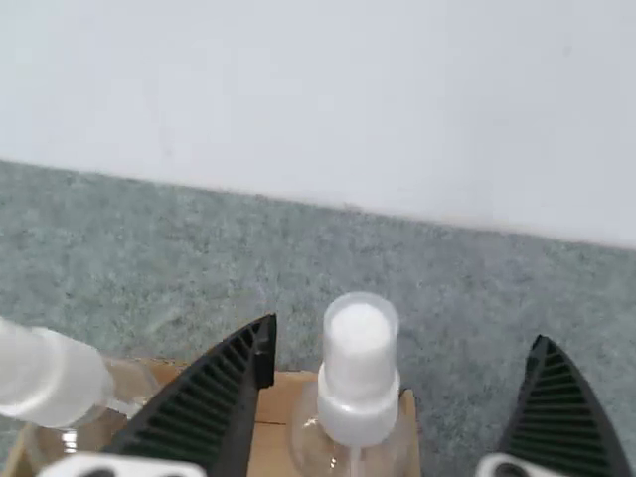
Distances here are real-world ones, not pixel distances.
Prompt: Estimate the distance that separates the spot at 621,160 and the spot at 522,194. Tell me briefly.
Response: Around 75 millimetres, point to point.

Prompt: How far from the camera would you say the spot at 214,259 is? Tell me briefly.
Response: The spot at 214,259 sits about 374 millimetres away.

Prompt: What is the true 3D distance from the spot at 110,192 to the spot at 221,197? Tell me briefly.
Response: Best guess: 101 millimetres.

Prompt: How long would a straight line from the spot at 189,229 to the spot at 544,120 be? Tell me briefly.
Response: I get 298 millimetres.

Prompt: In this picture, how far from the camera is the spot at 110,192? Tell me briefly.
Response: Roughly 414 millimetres from the viewpoint.

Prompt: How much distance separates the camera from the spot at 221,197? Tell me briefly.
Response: 417 millimetres or so.

